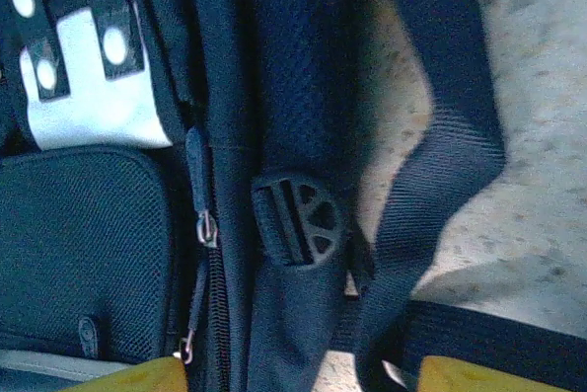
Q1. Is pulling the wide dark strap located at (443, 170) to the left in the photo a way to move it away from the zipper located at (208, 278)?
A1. no

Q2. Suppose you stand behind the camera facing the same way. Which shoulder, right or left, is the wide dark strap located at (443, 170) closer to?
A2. right

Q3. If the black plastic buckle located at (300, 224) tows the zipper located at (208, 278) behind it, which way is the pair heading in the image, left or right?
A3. right

